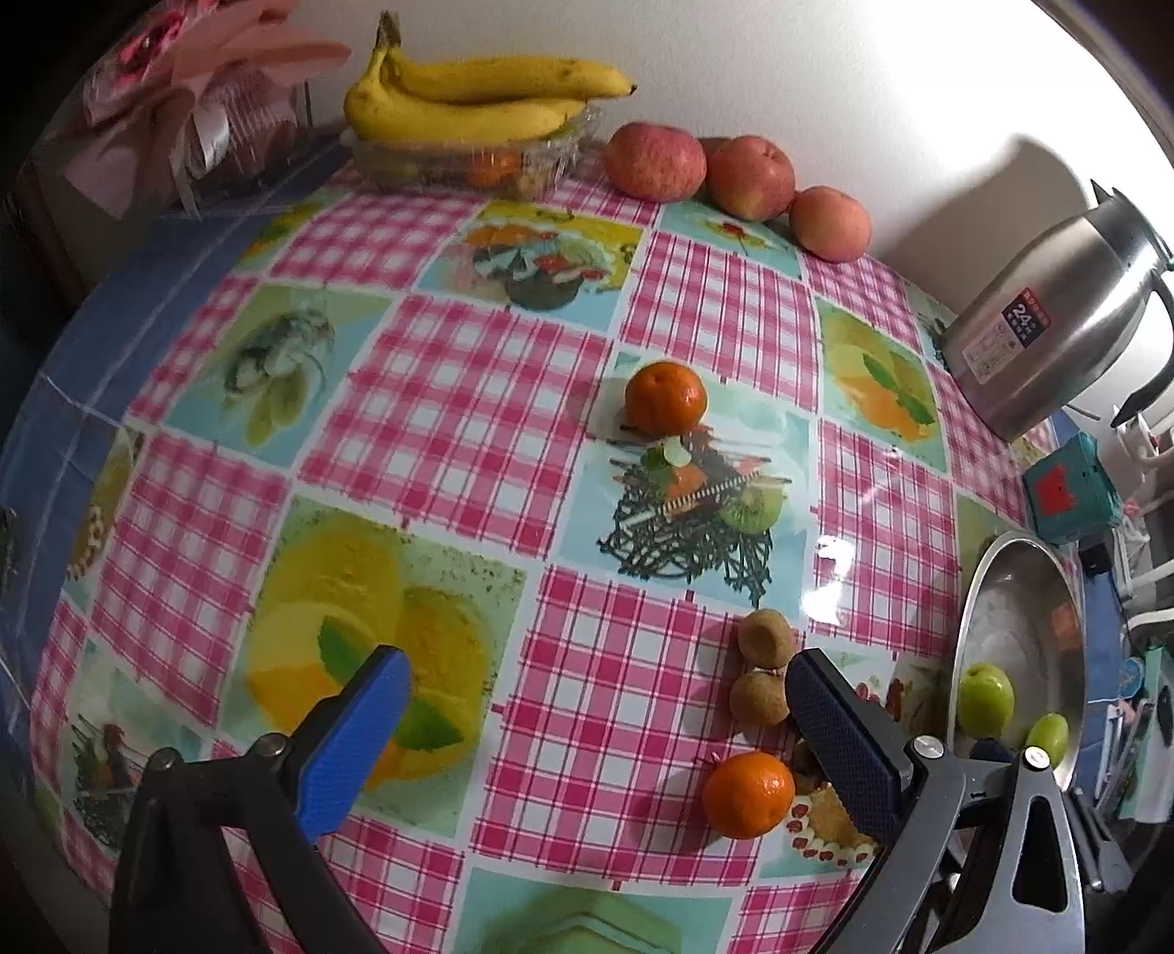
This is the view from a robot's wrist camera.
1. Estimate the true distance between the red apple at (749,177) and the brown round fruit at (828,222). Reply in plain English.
The segment joining the red apple at (749,177) and the brown round fruit at (828,222) has a length of 2.9in.
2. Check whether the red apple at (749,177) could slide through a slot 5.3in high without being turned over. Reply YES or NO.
YES
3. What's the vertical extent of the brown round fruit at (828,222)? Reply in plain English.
As it sits, the brown round fruit at (828,222) is 2.2in tall.
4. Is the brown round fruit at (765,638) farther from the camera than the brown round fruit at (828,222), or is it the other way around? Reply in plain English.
From the camera's viewpoint, the farther of the brown round fruit at (765,638) and the brown round fruit at (828,222) is the brown round fruit at (828,222).
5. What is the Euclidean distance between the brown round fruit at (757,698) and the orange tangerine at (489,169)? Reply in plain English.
Straight-line distance, the brown round fruit at (757,698) to the orange tangerine at (489,169): 14.0in.
